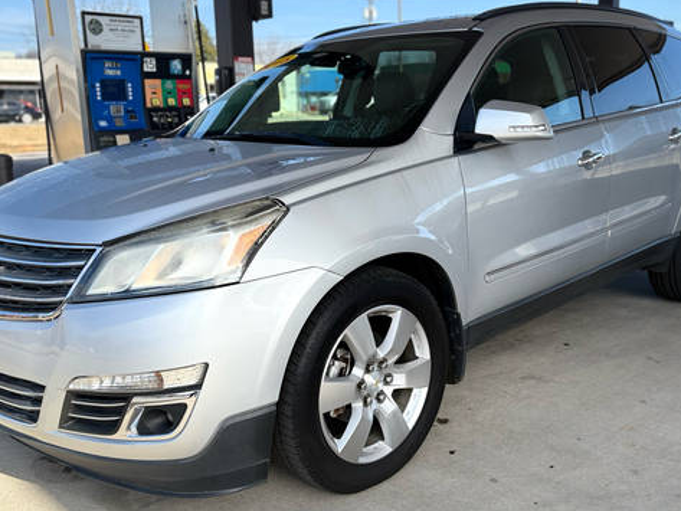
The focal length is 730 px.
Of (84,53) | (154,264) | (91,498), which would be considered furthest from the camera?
(84,53)

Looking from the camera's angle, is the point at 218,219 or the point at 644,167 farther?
the point at 644,167

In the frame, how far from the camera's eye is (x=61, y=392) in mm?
2199

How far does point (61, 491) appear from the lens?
271 centimetres

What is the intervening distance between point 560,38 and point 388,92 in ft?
3.13

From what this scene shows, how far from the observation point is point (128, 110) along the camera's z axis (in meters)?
6.59

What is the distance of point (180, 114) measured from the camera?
7020mm

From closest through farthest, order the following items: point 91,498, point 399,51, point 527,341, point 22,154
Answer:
1. point 91,498
2. point 399,51
3. point 527,341
4. point 22,154

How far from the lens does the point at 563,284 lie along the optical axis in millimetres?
3487

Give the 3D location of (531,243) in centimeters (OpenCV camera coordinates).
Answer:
(83, -5, 319)

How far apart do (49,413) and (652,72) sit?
3.53 m

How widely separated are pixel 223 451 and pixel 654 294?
12.0 ft

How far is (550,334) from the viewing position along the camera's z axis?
4.19m

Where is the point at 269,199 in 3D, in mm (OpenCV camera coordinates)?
(-223, -177, 2300)

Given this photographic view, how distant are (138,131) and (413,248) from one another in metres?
4.75

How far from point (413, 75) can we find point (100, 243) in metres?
1.61

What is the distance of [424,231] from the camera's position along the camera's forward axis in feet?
8.69

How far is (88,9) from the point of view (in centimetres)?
637

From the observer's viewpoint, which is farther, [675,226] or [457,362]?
[675,226]

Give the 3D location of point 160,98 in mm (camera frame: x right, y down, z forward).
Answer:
(-1671, -1456, 6765)

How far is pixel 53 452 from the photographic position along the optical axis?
232 cm

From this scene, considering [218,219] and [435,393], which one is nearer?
[218,219]

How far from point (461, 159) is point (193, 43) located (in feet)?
16.2
